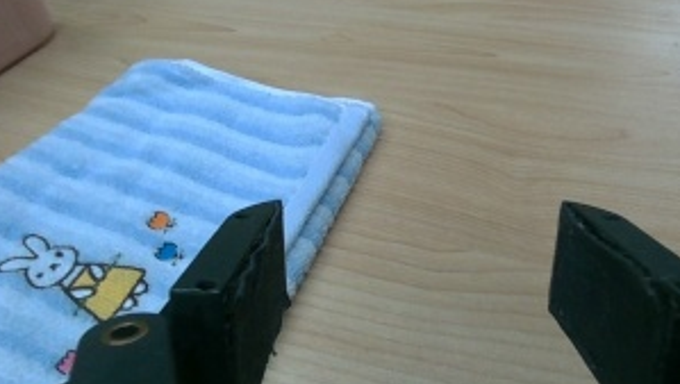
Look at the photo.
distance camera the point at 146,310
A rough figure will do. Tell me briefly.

Close to 18cm.

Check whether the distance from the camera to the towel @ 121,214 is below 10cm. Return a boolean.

False

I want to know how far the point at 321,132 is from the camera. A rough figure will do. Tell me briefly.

The point at 321,132 sits about 23cm away.

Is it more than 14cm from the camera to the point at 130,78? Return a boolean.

True

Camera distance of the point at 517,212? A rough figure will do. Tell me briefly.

That's 21cm.

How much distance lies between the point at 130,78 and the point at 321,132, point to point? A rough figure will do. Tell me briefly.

12cm or so.

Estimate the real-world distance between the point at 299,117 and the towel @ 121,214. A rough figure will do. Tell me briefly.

Looks like 9cm.

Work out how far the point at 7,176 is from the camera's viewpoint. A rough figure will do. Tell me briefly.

Roughly 22cm from the viewpoint.

